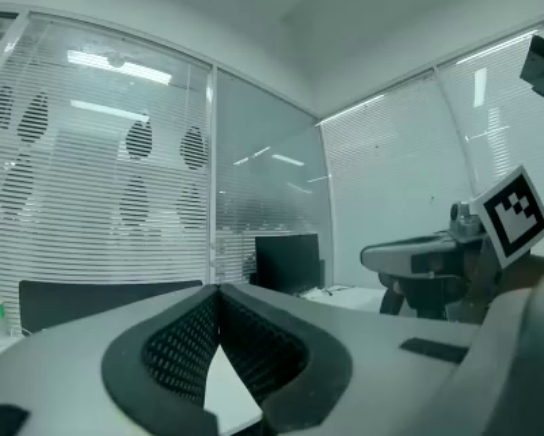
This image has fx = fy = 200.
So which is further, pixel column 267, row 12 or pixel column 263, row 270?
pixel column 267, row 12
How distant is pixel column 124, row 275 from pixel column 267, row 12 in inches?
approximately 110.1 inches
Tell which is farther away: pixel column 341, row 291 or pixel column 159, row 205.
pixel column 341, row 291
